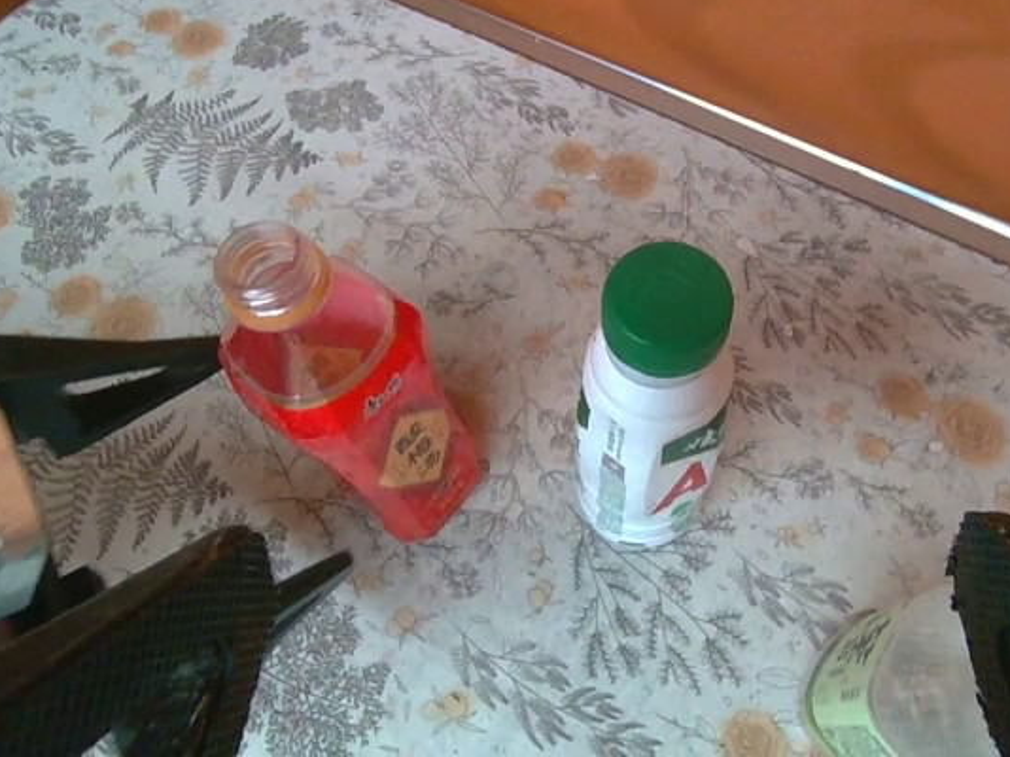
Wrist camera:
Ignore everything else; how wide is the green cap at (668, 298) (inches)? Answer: 1.5 inches
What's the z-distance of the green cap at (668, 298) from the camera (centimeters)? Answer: 21.9 centimeters
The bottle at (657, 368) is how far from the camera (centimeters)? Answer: 22.1 centimeters
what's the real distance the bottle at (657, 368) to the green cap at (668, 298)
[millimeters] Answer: 21 millimeters
